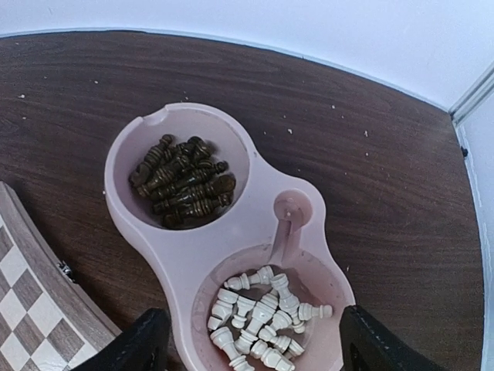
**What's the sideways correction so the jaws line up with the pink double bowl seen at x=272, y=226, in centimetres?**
Right by 1.5 cm.

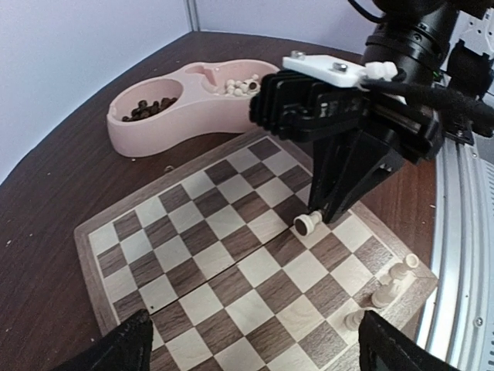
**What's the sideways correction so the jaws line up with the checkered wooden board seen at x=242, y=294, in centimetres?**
Left by 1.2 cm.

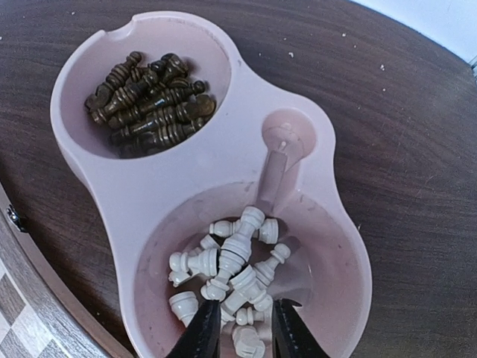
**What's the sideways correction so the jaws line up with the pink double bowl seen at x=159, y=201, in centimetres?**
Left by 4.4 cm.

